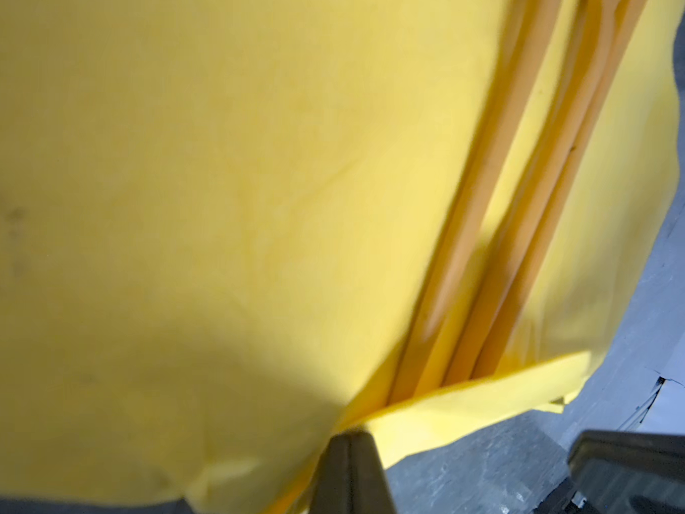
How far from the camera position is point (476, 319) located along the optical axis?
0.360 ft

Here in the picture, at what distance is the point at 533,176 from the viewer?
100 millimetres

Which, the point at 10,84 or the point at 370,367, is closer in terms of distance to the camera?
the point at 10,84

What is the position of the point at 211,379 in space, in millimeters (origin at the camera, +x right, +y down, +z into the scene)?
(-25, 22, 64)

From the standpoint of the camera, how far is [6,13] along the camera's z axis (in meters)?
0.04

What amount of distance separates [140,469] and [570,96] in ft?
0.43

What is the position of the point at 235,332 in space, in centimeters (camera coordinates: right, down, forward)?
(-2.0, 1.3, 6.4)

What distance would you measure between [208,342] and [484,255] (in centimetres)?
7.9

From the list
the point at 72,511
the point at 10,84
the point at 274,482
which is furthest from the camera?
the point at 274,482

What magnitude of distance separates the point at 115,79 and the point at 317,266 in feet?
0.14

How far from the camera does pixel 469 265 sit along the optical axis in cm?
9.9

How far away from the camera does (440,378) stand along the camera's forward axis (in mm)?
111

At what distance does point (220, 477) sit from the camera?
72 millimetres

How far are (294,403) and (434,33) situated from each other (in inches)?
3.02

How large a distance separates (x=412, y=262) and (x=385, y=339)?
20 mm

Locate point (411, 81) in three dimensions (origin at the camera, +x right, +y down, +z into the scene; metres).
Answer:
(0.013, -0.031, 0.065)

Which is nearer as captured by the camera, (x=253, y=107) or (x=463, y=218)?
(x=253, y=107)

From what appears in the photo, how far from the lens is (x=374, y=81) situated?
0.06 metres

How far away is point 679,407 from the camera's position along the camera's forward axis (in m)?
0.55

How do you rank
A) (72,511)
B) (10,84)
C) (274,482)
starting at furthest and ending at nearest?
(274,482), (72,511), (10,84)

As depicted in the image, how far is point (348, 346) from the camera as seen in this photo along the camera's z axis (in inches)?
3.23

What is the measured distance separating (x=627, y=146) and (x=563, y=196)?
0.04 m

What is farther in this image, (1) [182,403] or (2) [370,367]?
(2) [370,367]
